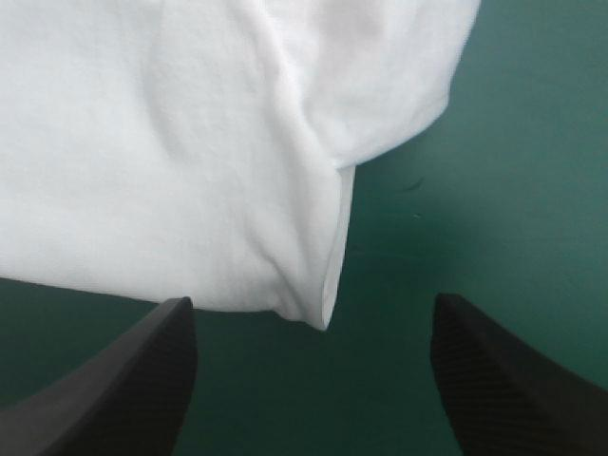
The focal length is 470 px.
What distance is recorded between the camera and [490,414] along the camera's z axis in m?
0.088

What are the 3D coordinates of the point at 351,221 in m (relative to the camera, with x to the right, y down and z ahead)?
(0.018, 0.006, 0.170)

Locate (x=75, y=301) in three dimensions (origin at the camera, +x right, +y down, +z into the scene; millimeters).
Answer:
(-90, 38, 187)

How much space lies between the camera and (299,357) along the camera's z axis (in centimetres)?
17.9

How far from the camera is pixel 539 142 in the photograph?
159 mm

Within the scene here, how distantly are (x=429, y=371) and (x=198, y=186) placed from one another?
4.25 inches

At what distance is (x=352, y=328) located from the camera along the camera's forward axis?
175 millimetres

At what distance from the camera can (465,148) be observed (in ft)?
0.532

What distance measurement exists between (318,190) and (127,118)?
7.7 cm

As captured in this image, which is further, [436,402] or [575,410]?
[436,402]

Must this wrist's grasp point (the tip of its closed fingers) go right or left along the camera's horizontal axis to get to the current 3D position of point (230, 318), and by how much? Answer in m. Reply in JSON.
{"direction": "left", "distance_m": 0.029}

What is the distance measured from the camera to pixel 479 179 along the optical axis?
16.3 centimetres

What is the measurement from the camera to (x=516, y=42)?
0.514 feet

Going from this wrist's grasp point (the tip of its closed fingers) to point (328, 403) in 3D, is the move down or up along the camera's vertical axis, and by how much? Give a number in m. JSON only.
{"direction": "down", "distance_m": 0.043}

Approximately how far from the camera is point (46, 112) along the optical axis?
17.5 cm

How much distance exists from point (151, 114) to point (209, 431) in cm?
12.5

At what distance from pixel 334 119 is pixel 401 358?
92 millimetres

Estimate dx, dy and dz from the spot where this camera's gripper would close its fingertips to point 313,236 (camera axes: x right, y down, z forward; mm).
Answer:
(2, -22, 27)

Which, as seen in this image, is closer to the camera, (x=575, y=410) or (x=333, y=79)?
(x=575, y=410)

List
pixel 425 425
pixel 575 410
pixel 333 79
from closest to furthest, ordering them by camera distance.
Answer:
pixel 575 410, pixel 333 79, pixel 425 425

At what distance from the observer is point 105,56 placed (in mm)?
169

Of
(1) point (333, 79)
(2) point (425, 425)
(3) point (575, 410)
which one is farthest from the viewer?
(2) point (425, 425)

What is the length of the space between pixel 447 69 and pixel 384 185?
0.144 ft

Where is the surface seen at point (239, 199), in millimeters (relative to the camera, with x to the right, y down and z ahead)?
(-22, -2, 163)

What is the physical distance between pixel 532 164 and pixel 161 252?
134 mm

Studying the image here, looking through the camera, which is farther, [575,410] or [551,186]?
[551,186]

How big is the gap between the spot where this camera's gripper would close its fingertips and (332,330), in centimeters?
5.6
